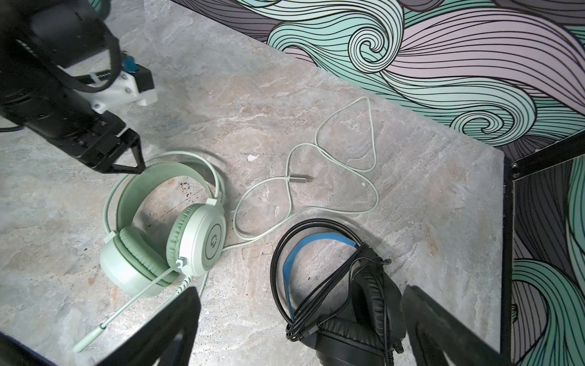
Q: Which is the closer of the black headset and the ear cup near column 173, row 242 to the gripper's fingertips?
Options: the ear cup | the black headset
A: the black headset
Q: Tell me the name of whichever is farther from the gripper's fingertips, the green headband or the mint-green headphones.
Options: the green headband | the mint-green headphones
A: the green headband
